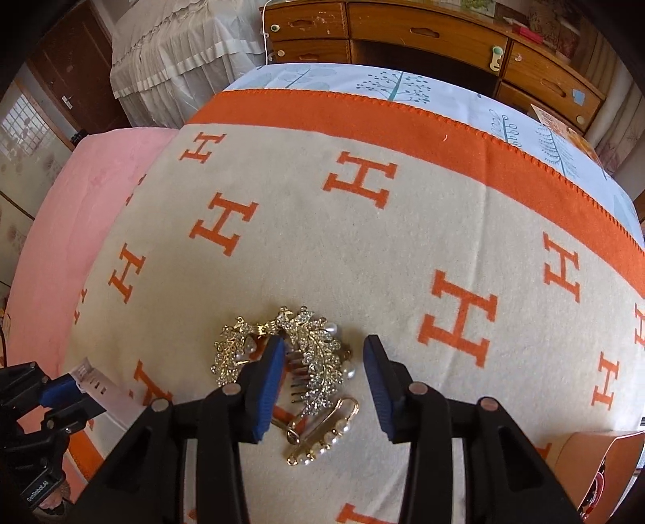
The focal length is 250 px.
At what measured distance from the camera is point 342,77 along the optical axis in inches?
8.94

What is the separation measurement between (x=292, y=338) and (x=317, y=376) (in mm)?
23

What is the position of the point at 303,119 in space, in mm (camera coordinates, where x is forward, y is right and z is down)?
(198, -19, -149)

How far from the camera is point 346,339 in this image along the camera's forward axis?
12.9cm

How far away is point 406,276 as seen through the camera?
0.136 meters

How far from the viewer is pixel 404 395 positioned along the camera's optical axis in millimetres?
75

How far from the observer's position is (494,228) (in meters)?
0.137

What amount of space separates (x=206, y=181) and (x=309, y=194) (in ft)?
0.328

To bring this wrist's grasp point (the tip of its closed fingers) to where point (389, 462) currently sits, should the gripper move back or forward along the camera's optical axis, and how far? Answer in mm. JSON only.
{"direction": "back", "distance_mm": 27}

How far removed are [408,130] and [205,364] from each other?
0.777ft

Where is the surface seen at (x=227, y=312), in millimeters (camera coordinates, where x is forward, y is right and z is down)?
(144, -60, 22)

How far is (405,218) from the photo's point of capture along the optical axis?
0.148 m

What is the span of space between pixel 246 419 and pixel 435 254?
13.1cm

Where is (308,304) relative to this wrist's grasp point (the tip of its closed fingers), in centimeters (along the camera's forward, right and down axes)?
(0.9, -1.0, -2.1)

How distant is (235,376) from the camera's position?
0.122 metres

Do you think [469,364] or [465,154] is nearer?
[469,364]

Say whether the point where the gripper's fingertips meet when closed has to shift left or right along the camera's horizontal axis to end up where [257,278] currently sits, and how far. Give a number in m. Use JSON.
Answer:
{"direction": "left", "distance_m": 0.042}

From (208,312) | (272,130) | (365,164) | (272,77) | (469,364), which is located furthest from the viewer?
(272,77)

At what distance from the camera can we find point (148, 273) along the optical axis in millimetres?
165

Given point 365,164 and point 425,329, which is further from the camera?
point 365,164

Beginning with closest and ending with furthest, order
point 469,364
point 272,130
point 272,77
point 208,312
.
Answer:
point 469,364 → point 208,312 → point 272,130 → point 272,77

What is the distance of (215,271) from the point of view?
0.155 metres

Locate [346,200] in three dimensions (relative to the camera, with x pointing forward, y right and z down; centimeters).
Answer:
(15.8, 1.6, -5.1)

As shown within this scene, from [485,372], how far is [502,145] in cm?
20.0

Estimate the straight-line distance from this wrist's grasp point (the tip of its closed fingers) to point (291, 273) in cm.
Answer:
4.7

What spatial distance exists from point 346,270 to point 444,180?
101mm

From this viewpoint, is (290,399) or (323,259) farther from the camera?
(323,259)
